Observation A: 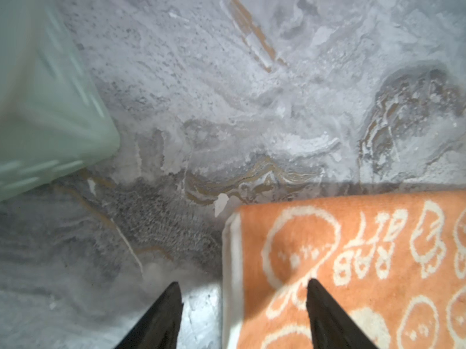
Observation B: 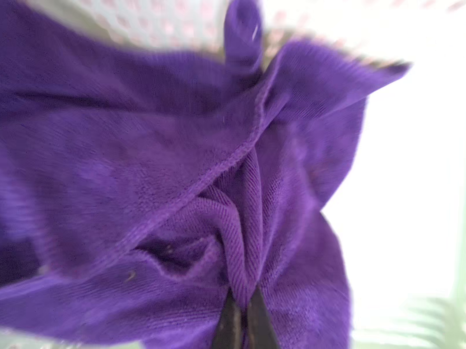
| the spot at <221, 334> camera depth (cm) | 6 |
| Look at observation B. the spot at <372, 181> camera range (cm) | 17 |
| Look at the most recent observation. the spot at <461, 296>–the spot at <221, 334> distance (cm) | 24 |
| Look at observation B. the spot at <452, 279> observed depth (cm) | 16 |
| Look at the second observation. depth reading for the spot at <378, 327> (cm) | 17 |
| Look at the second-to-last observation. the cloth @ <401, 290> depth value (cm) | 14 |
